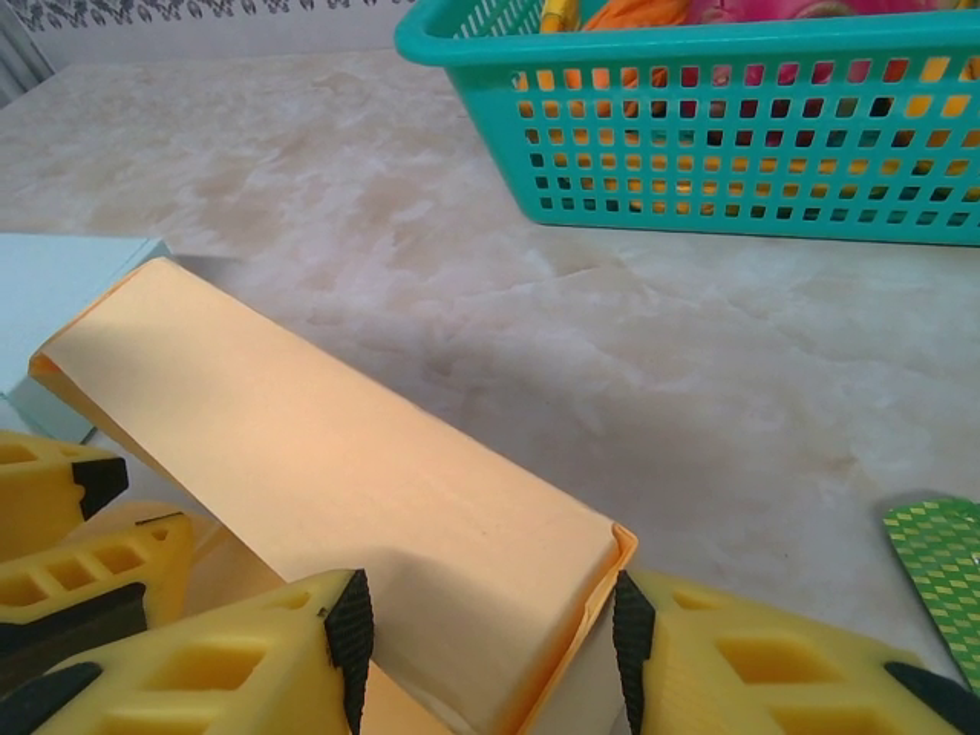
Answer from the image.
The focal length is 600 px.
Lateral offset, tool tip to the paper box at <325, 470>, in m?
0.033 m left

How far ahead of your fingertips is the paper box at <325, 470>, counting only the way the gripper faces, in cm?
About 3.1 cm

